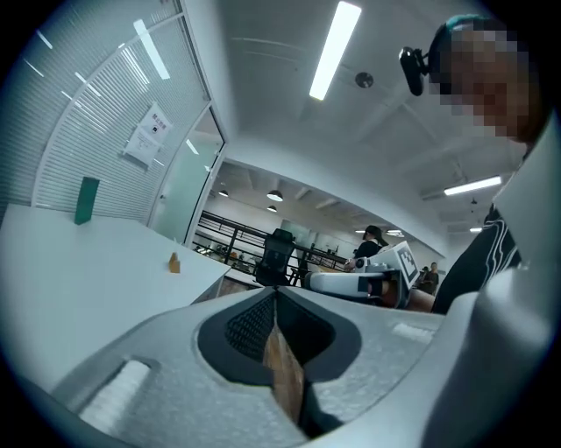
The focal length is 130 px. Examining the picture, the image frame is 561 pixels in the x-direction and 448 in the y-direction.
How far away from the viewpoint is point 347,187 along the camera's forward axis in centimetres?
257.7

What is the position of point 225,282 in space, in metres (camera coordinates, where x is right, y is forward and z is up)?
(-0.930, 2.127, -1.060)

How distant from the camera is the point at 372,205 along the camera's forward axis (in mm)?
2629

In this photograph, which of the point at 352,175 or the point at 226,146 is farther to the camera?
the point at 352,175

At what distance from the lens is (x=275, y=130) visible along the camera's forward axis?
2498 mm

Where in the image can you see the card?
(86, 199)

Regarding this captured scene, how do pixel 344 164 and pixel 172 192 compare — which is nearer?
pixel 172 192

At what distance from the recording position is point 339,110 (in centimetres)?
202.0

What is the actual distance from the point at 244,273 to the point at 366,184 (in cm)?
333.4

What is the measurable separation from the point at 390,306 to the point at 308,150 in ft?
9.646

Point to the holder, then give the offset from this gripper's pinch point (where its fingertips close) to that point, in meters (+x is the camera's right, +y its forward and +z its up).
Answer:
(173,262), offset (-0.479, 0.382, -0.131)

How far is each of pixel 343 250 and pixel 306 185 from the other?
3.177m

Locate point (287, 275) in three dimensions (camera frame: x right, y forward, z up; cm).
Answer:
(15.7, 211.9, -88.8)

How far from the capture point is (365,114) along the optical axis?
1.859 meters

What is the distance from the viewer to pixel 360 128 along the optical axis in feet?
7.256

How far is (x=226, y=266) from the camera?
0.854 meters

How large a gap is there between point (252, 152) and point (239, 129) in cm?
61.8

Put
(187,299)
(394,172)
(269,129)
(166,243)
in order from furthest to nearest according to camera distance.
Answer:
(394,172)
(269,129)
(166,243)
(187,299)

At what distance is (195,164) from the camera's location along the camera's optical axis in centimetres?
166.7
